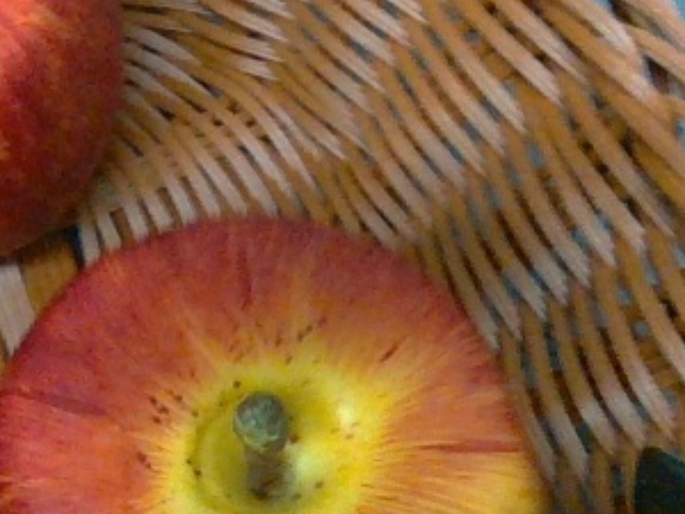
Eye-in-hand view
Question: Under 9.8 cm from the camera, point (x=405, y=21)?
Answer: No

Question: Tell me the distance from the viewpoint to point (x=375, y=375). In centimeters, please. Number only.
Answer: 10

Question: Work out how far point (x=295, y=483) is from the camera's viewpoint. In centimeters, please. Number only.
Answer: 10

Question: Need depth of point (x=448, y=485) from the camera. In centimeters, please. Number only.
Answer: 10

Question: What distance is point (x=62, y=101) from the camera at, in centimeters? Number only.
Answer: 13

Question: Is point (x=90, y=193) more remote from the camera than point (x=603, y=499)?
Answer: Yes

